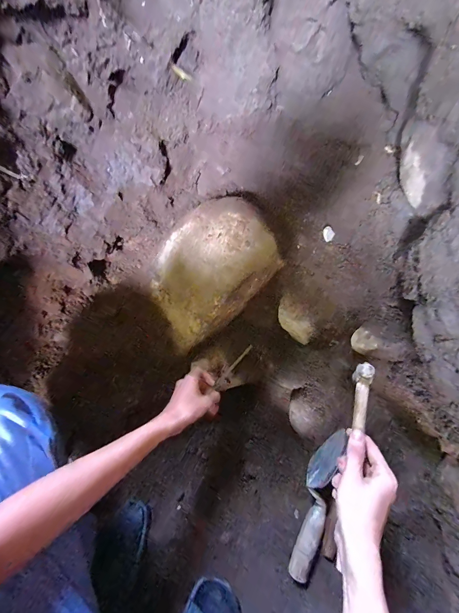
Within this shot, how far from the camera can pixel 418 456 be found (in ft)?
1.619

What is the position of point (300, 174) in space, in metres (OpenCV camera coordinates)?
(0.147, -0.270, 0.581)

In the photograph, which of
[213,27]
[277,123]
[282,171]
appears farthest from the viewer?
[282,171]

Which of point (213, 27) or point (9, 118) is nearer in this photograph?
point (9, 118)

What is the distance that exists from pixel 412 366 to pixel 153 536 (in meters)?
0.587

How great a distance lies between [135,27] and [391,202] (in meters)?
0.486

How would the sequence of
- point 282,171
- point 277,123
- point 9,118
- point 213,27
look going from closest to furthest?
point 9,118
point 213,27
point 277,123
point 282,171

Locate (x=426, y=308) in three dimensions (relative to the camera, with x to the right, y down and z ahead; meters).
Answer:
(0.271, 0.002, 0.389)

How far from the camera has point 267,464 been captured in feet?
2.063

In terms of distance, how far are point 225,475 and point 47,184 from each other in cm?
67.2

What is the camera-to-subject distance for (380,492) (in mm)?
334

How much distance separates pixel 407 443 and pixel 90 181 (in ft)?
2.460

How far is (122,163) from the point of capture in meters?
0.513

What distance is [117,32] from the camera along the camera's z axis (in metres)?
0.425

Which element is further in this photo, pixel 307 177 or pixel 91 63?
pixel 307 177

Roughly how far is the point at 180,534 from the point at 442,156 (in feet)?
2.547

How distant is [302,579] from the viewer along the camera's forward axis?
1.595 ft

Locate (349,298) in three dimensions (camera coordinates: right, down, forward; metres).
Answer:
(0.234, -0.015, 0.549)

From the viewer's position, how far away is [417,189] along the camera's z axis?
1.323 ft

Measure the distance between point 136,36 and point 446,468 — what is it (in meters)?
0.826

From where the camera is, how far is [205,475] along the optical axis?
63.2cm

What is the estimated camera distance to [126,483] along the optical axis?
1.948 ft

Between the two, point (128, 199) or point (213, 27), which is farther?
point (128, 199)
